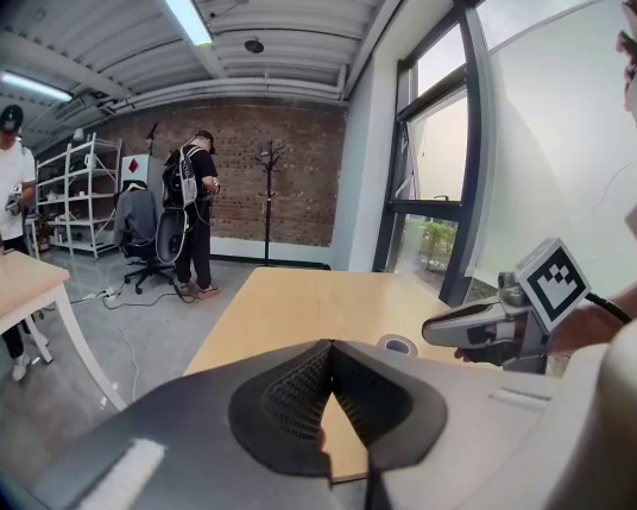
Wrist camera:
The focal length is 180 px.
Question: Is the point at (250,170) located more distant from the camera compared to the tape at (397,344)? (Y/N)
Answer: Y

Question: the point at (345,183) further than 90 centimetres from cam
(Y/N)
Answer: Y

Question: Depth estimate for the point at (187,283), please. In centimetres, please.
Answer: That's 164.6 centimetres.

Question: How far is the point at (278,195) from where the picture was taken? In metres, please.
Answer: Roughly 2.539 metres.

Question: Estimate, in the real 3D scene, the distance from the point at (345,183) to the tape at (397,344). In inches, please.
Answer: Around 85.8 inches.

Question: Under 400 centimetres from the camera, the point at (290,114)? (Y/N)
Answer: Y

